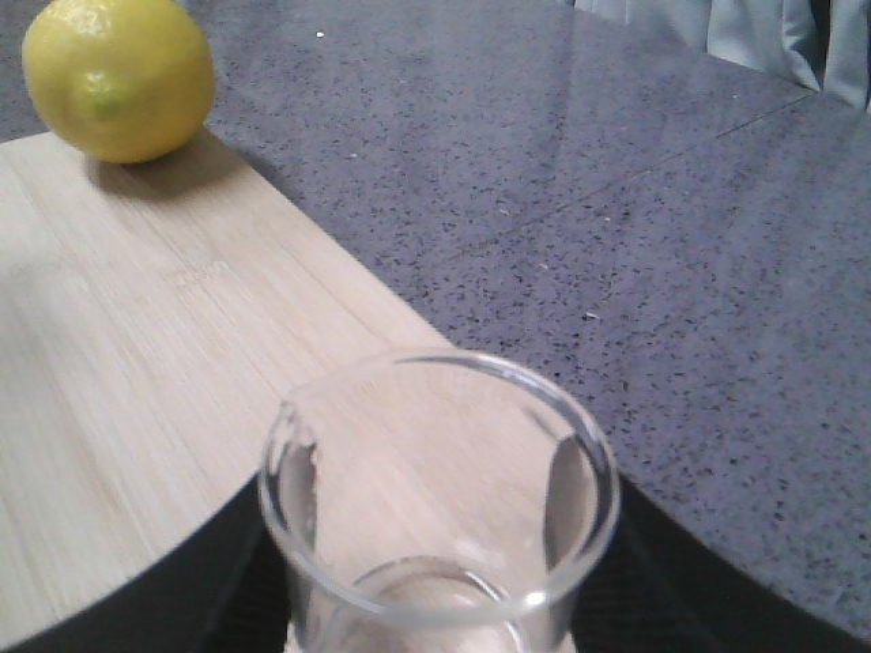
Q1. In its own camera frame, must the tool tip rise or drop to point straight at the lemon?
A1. Up.

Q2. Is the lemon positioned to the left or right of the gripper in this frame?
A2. Left.

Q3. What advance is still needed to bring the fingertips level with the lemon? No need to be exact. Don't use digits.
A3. Fourteen centimetres.

